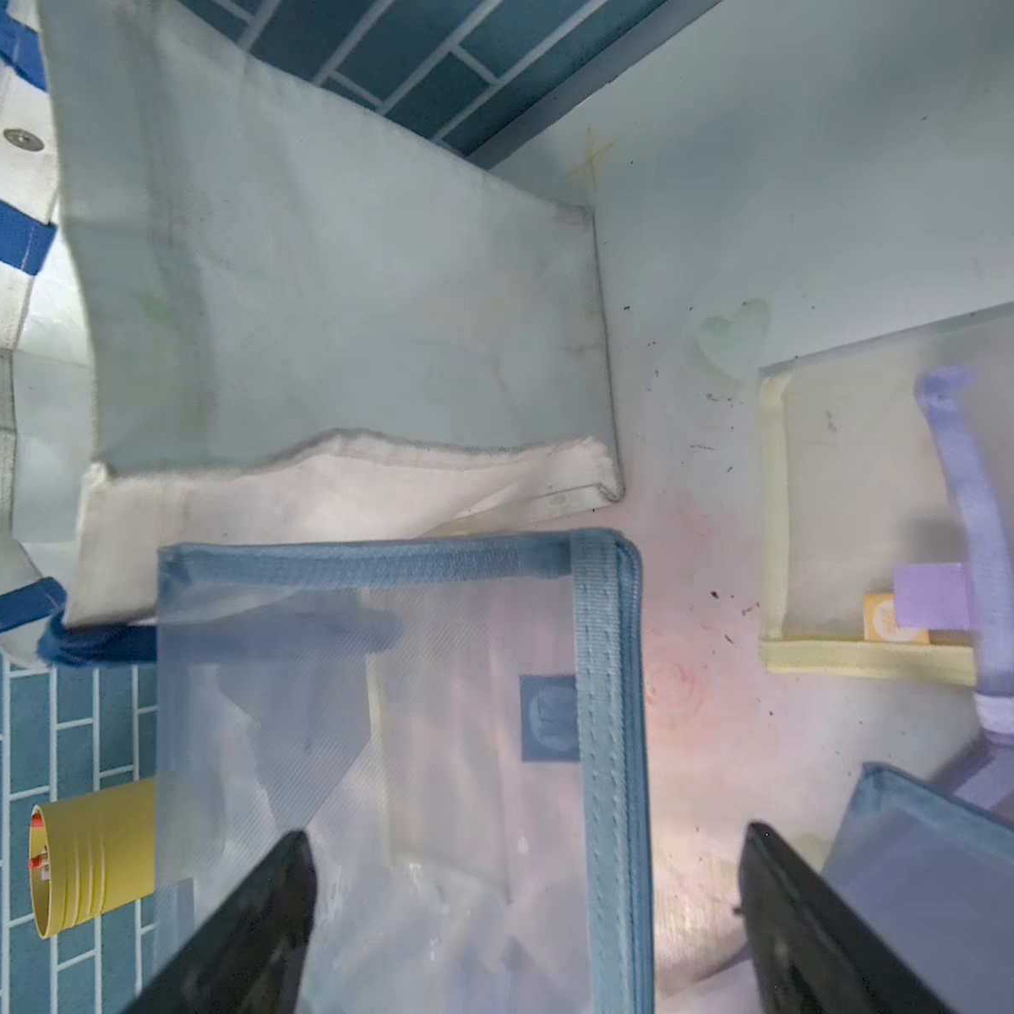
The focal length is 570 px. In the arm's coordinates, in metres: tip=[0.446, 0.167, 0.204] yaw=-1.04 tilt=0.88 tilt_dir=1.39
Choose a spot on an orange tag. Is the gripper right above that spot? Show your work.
Orange tag: pixel (885, 620)
Spot straight below the gripper: (613, 797)
Gap right in the image: about 0.022 m
Gap up in the image: about 0.025 m
Image right, in the arm's axes = (cos(yaw), sin(yaw)) = (cos(-1.04), sin(-1.04)) = (0.506, -0.862)
Image up, in the arm's axes = (-sin(yaw), cos(yaw)) = (0.862, 0.506)
Move = gap right * image right + gap up * image up = 0.022 * (0.506, -0.862) + 0.025 * (0.862, 0.506) = (0.033, -0.006) m
New position = tip + move = (0.446, 0.167) + (0.033, -0.006) = (0.479, 0.161) m
Length of the move = sqrt(0.033^2 + (-0.006)^2) = 0.034 m
Lined up (within 0.02 m)? 0.034 >= 0.02, so no
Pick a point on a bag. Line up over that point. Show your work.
Bag: pixel (351, 290)
Spot straight below the gripper: (613, 797)
Gap right in the image: about -0.115 m
Gap up in the image: about 0.137 m
Image right, in the arm's axes = (cos(yaw), sin(yaw)) = (cos(-1.04), sin(-1.04)) = (0.506, -0.862)
Image up, in the arm's axes = (-sin(yaw), cos(yaw)) = (0.862, 0.506)
Move = gap right * image right + gap up * image up = -0.115 * (0.506, -0.862) + 0.137 * (0.862, 0.506) = (0.060, 0.168) m
New position = tip + move = (0.446, 0.167) + (0.060, 0.168) = (0.506, 0.335) m
Length of the move = sqrt(0.060^2 + 0.168^2) = 0.178 m
Lined up before moving (within 0.02 m)? 0.178 >= 0.02, so no
